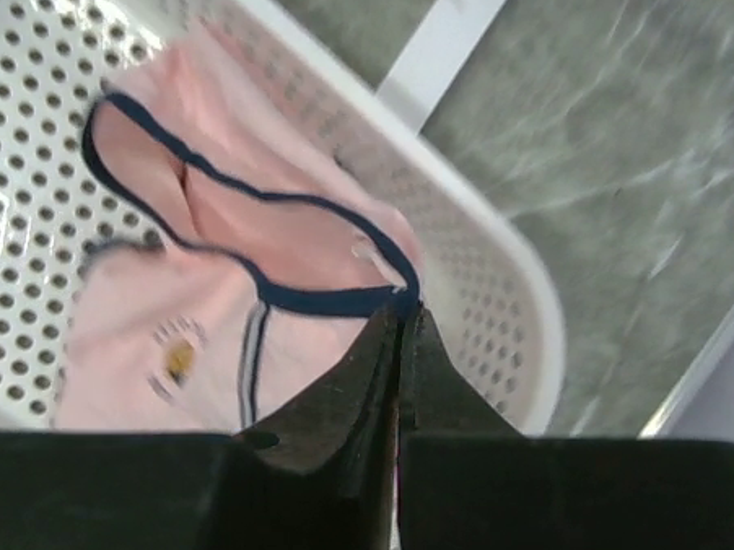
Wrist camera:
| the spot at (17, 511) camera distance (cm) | 3.4 |
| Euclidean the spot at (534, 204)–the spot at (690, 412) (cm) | 18.2 |
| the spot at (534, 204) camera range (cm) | 35.4 |
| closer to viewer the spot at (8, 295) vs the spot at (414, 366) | spot at (414, 366) |
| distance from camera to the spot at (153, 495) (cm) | 3.4 |
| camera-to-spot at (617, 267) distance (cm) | 36.8 |
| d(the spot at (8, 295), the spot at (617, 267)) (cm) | 31.9 |
